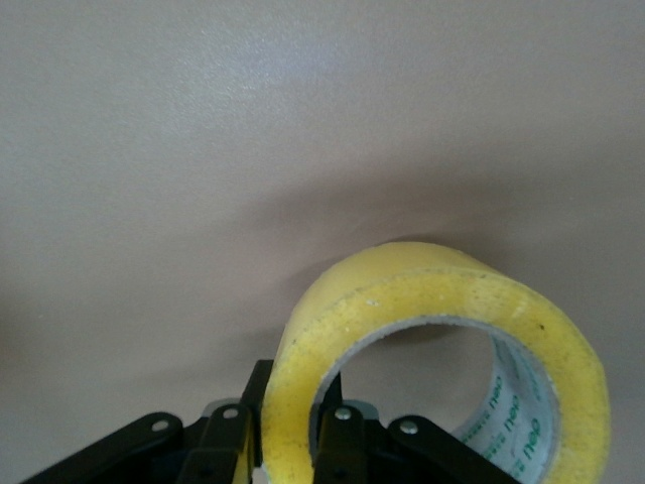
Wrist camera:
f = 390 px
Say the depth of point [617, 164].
about 0.171 metres
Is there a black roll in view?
no
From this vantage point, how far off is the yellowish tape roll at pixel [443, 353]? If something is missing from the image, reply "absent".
about 0.194 metres
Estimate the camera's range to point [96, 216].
about 0.194 metres
